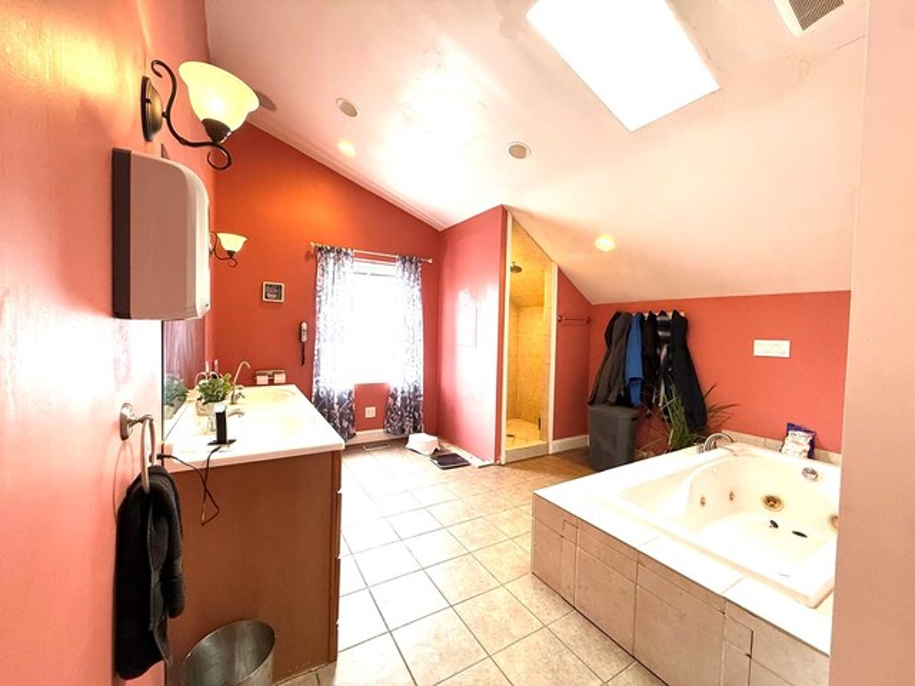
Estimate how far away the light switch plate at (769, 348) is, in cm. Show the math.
Opposite edges: (752, 348), (790, 349)
Real span ≈ 27.8 cm
Span in pixels = √((790 − 752)² + (349 − 348)²) = 38 px
Focal length ≈ 370 px
Depth = focal length × real span ÷ span in pixels = 370 × 27.8 ÷ 38 = 270.7 cm
